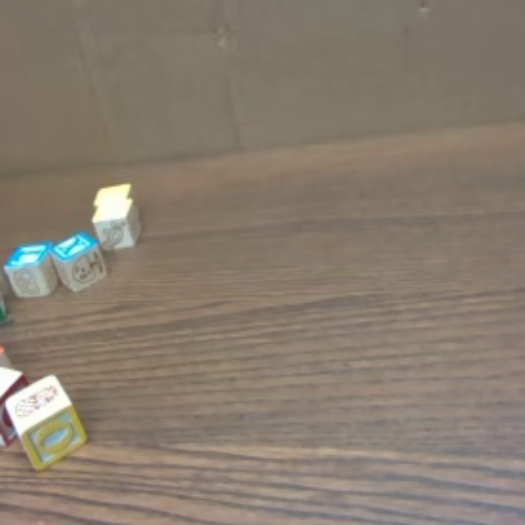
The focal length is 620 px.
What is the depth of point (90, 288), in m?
0.478
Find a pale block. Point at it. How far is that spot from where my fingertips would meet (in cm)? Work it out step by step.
Where the fingertips would meet: pixel (233, 406), depth ≈ 9.5 cm
Pale block: pixel (77, 252), depth ≈ 46.9 cm
Ahead = object depth - fingertip depth = 46.9 - 9.5 = 37.4 cm
Right of the fingertips ≈ -11.9 cm
Down from the fingertips ≈ 2.0 cm
Total distance = √(ahead² + right² + down²) = √(37.4² + (-11.9)² + 2.0²) = 39.3 cm
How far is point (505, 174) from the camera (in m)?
0.500
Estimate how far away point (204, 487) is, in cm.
29.7
